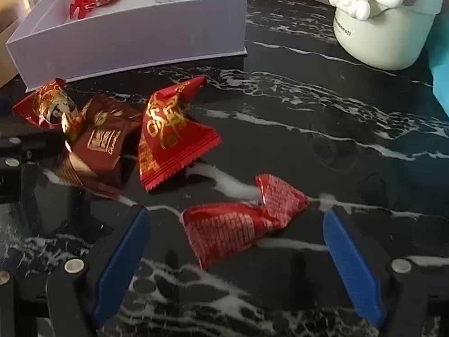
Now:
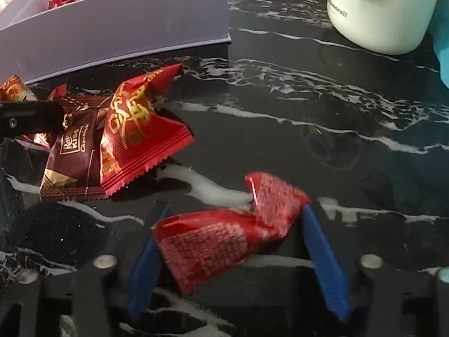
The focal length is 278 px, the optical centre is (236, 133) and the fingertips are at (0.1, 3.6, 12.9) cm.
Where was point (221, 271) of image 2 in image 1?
[232, 252]
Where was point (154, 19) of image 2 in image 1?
[177, 33]
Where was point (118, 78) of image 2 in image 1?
[147, 85]
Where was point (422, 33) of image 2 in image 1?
[418, 52]
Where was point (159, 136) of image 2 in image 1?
[192, 138]
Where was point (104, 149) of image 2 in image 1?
[143, 150]
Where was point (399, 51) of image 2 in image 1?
[397, 67]
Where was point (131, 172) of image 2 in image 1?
[168, 169]
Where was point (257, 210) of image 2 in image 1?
[264, 204]
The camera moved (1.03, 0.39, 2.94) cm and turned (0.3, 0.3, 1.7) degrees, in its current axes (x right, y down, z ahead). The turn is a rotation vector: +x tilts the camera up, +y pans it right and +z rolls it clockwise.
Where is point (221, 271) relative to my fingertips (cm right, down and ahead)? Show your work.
Same point in image 1: (232, 252)
Lens distortion: too large to triangulate
Depth by eye ≈ 10.4 cm
Right of the camera ≈ -0.6 cm
Down from the camera ≈ 5.6 cm
From the fingertips = (right, down, depth) − fingertips = (-0.6, 5.6, 10.4) − (0.1, 3.6, 12.9) = (-0.7, 2.0, -2.5) cm
Would the fingertips close on that exact spot? maybe
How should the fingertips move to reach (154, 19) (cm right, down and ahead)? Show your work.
Same point in image 1: (177, 33)
Lens distortion: too large to triangulate
Depth by eye ≈ 18.9 cm
Right of the camera ≈ -6.1 cm
Down from the camera ≈ -8.5 cm
From the fingertips = (right, down, depth) − fingertips = (-6.1, -8.5, 18.9) − (0.1, 3.6, 12.9) = (-6.2, -12.1, 6.0) cm
Would the fingertips close on that exact spot? no
